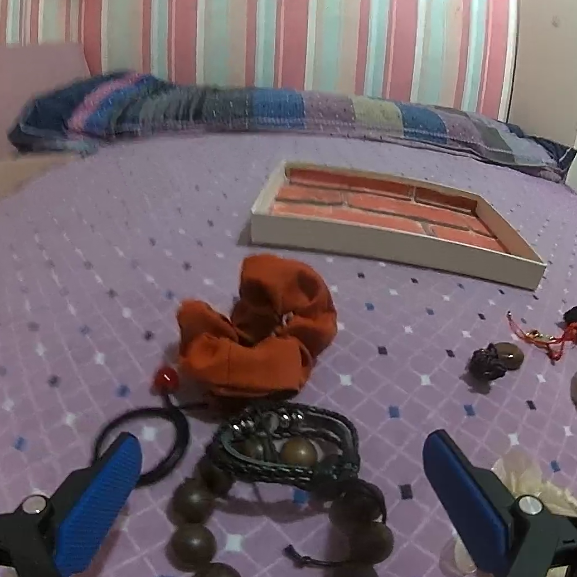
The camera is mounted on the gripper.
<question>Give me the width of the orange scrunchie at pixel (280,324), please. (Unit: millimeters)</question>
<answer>~89 millimeters</answer>
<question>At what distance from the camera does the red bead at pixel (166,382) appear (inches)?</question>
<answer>~7.2 inches</answer>
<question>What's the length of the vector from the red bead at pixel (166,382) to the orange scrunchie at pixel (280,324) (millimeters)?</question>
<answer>~72 millimeters</answer>
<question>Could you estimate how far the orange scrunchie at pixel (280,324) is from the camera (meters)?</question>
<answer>~0.188 meters</answer>
